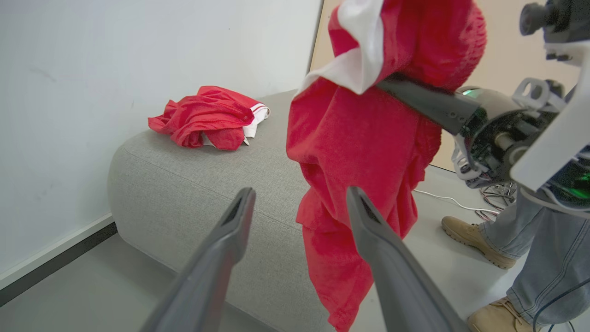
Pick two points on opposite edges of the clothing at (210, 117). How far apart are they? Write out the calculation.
Physical size: about 19.8 cm
Edges: (163, 114), (261, 121)
Size in pixels = sqrt((261 - 163)^2 + (121 - 114)^2) = 98 px
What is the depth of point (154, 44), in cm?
55.0
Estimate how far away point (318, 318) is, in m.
0.36
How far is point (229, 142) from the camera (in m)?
0.42
